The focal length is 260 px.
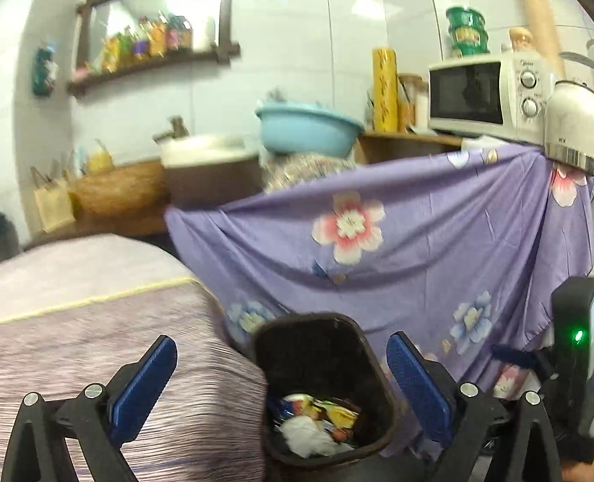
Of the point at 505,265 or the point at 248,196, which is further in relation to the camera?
the point at 248,196

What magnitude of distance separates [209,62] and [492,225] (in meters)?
1.104

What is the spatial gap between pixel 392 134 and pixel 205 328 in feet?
2.805

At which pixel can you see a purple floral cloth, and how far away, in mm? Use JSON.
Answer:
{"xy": [430, 256], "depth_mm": 509}

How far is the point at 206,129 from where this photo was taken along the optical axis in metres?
0.961

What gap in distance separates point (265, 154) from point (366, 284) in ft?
2.208

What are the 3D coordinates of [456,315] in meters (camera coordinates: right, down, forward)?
(0.353, 0.154, 0.482)

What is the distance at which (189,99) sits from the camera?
89.5cm

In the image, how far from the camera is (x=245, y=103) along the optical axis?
957mm

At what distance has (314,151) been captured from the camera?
71.8 centimetres

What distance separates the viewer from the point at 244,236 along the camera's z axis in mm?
611

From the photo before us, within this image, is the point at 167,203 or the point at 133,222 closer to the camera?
the point at 133,222

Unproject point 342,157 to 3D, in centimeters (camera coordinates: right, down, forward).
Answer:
(13.8, -25.4, 76.4)

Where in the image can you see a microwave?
[489,97]

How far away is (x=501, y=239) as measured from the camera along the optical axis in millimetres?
403

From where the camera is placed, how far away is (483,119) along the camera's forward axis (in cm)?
52.1

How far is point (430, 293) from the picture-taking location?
53.9 cm

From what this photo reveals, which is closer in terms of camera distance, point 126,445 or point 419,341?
point 126,445

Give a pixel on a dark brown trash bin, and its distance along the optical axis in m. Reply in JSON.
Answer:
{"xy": [362, 343], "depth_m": 0.434}

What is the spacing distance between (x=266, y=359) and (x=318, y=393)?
19.1 cm
